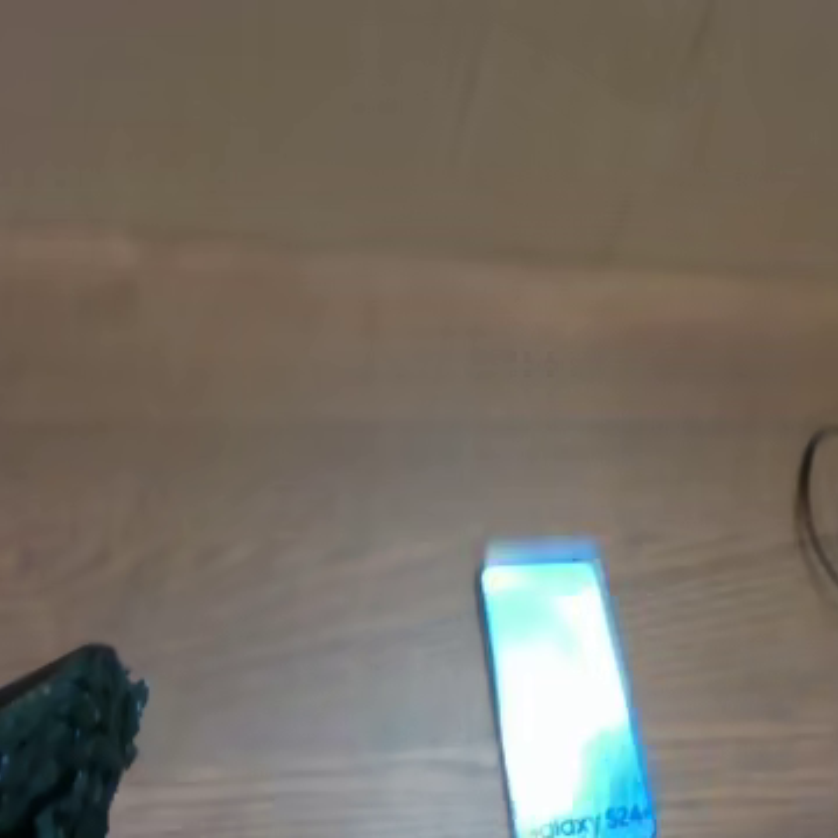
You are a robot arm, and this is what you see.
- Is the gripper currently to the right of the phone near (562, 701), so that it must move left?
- no
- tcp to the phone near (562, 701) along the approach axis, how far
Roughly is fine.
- 0.23 metres ahead.
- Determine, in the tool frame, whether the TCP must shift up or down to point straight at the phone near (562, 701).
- It's down in the gripper's frame.
